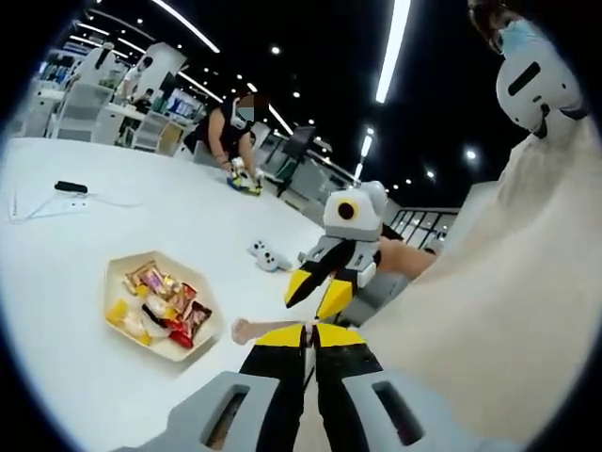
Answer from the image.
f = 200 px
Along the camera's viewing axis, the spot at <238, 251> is 57.8cm out.
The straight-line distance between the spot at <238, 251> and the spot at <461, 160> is 385.7cm.
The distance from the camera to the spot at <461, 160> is 260.5cm.
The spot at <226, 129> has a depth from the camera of 123.8cm.
